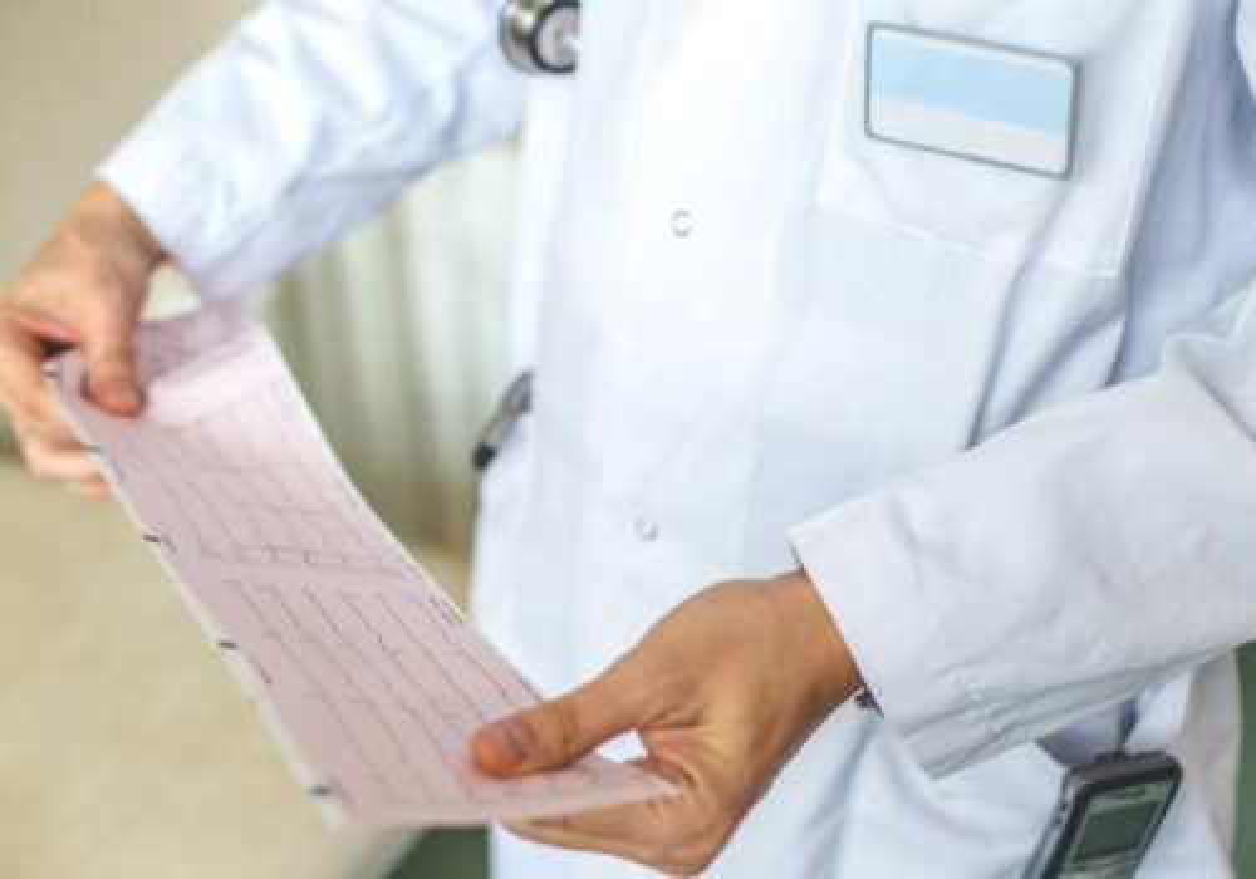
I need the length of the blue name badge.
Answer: 9 centimeters.
